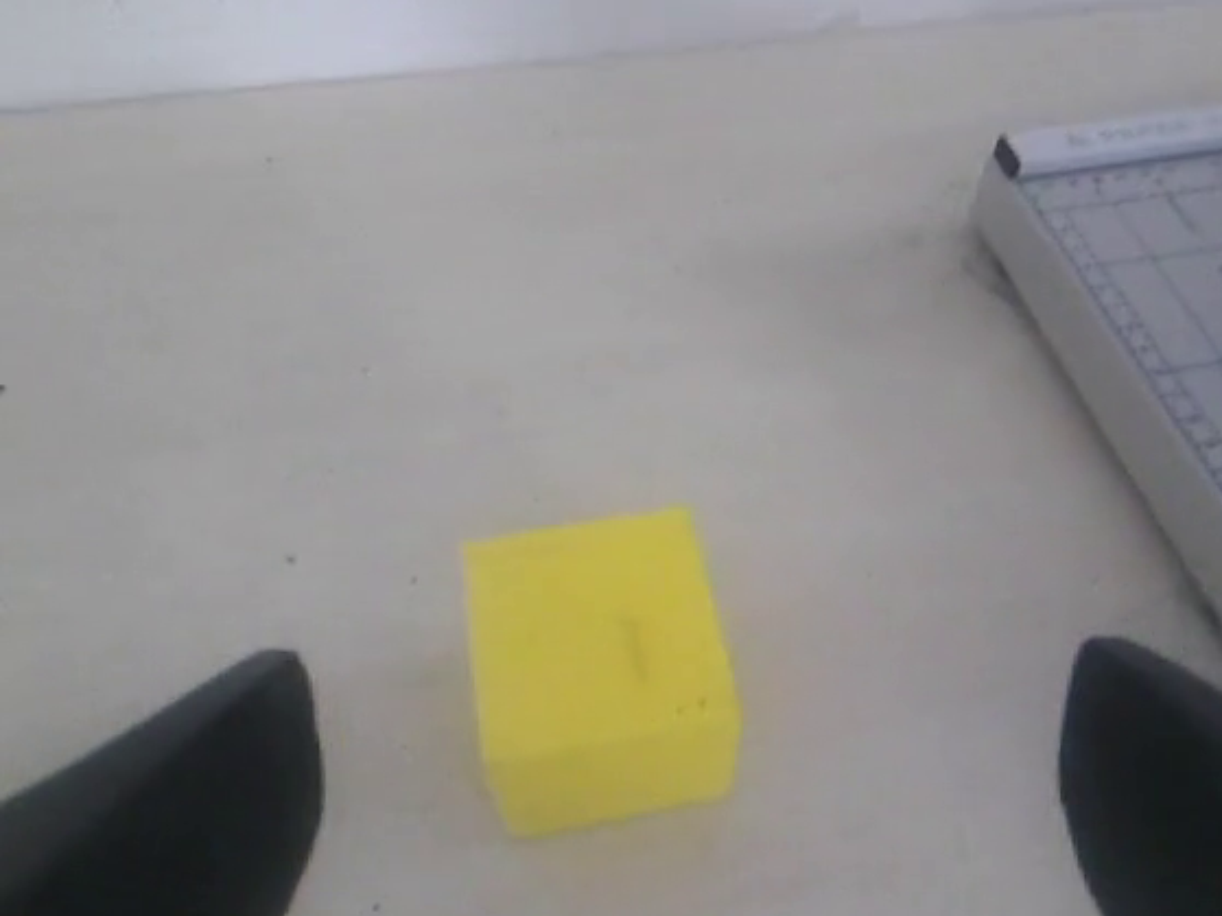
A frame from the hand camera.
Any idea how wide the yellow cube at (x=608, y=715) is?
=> Maybe 6.0 centimeters.
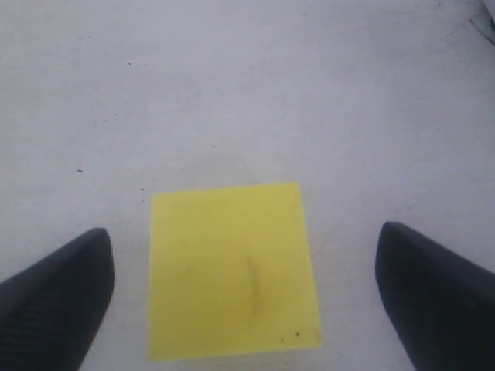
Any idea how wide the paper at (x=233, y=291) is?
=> Maybe 5.9 centimeters.
